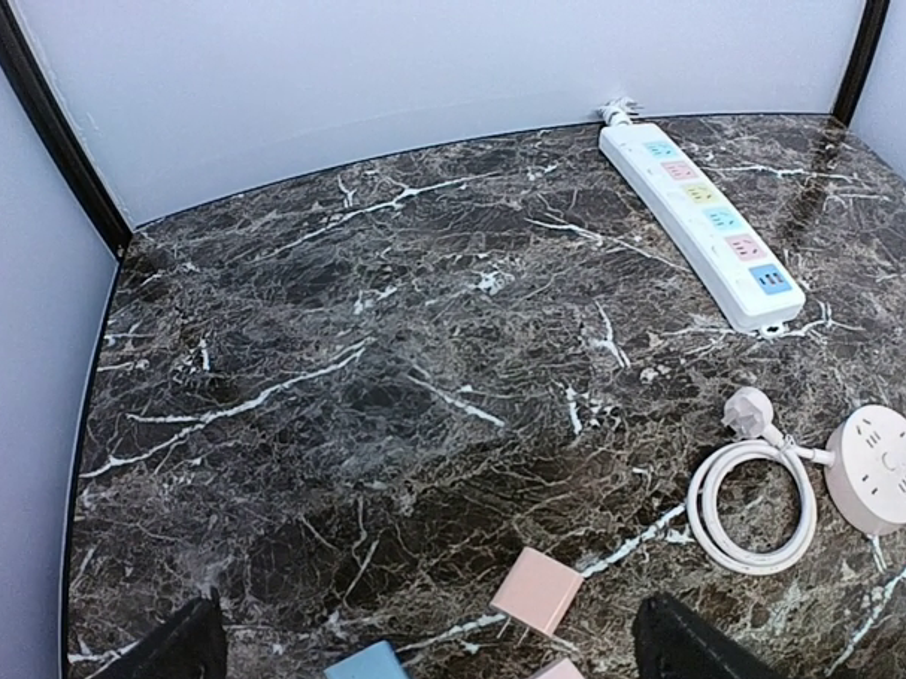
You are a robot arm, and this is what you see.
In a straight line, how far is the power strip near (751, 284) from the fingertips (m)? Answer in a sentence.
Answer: The separation between the fingertips and the power strip near (751, 284) measures 0.418m.
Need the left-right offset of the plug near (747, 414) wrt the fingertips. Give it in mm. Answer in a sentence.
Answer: The lateral move that lines the hand up with the plug near (747, 414) is 227mm to the right.
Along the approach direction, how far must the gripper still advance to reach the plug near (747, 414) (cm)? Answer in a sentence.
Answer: Only counting the approach direction, the plug near (747, 414) is forward of the fingertip plane by 21.3cm.
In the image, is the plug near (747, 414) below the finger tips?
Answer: No.
